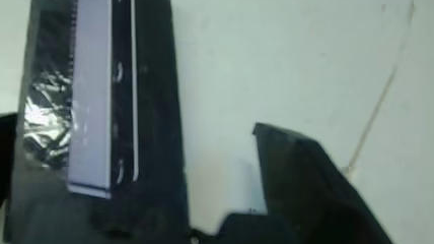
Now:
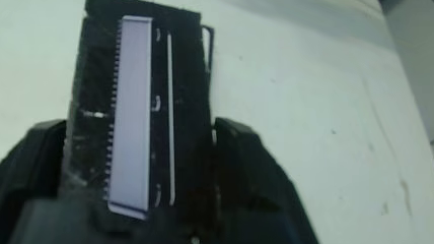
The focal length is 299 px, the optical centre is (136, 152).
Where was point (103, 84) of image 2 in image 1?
moved
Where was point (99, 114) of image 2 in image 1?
moved
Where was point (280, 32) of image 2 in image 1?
out of view
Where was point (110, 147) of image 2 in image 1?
moved
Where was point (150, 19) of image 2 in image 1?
moved
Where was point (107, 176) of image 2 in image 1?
moved
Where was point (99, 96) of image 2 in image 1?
moved
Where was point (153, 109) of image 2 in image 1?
moved
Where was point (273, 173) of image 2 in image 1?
on the gripper
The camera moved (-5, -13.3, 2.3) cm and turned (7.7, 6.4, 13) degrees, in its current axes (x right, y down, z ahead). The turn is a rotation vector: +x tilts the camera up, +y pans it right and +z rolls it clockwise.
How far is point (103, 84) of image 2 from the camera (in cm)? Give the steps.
Same point in image 1: it moved, so can't triangulate
Depth by eye ≈ 12.3 cm
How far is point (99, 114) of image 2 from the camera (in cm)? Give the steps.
Same point in image 1: it moved, so can't triangulate
Depth by eye ≈ 11.6 cm
